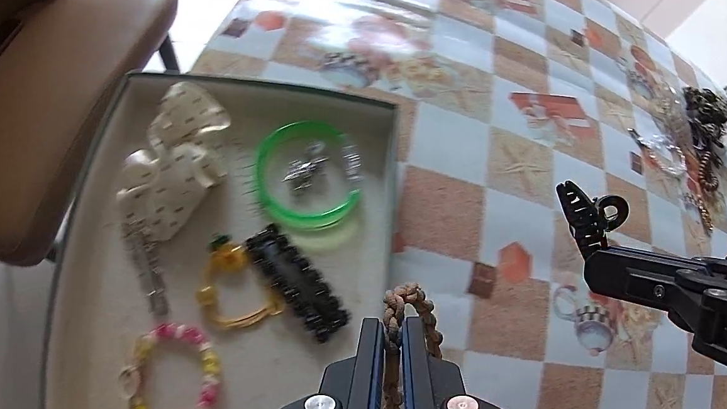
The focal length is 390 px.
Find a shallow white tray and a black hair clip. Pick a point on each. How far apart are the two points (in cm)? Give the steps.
Shallow white tray: at (75, 303), depth: about 19.1 cm
Black hair clip: at (299, 284), depth: about 23.3 cm
Gap across the image: about 15.4 cm
Depth gap = 23.3 - 19.1 = 4.2 cm
Distance = sqrt(gap across the image^2 + depth gap^2) = sqrt(15.4^2 + 4.2^2) = 16.0 cm
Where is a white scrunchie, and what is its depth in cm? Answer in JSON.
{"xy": [173, 171], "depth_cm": 20.5}
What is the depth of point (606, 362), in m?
0.28
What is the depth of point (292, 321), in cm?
23.3
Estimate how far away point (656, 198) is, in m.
0.36
